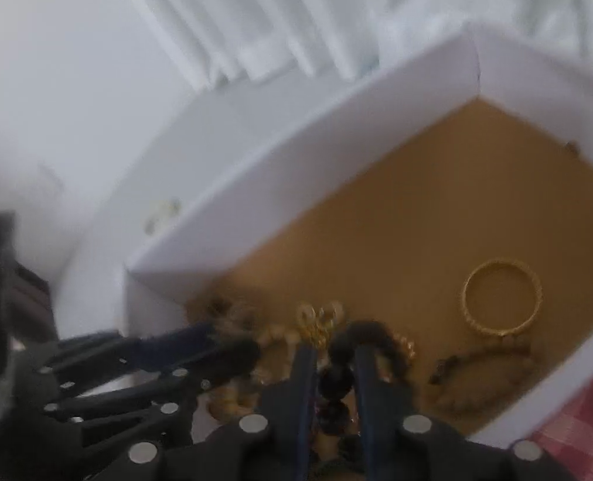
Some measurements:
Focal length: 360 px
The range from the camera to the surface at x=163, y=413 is 11.8cm.
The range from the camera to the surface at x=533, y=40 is 24.4cm.
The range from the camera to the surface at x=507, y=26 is 27.9cm.
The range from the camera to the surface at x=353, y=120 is 34.5cm.
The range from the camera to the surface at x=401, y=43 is 40.7cm.
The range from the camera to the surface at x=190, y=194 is 58.9cm.
